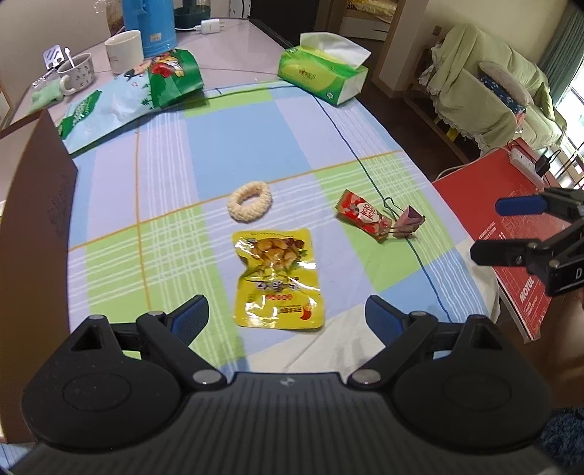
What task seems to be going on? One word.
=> Tidying
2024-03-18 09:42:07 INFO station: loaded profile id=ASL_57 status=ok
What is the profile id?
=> ASL_57
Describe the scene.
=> A table with a patchwork-patterned cloth holds a yellow packet, a small beige ring, a red wrapper and a green pack of tissues. Cups and a blue container stand at the far left, and a chair draped with pale green cloth is in the background. Black gripper parts show at the bottom and right edges.
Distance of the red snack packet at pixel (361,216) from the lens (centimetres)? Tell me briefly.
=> The red snack packet at pixel (361,216) lies at roughly 29.6 cm from the camera.
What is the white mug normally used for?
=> It is normally used for drinking hot drinks.
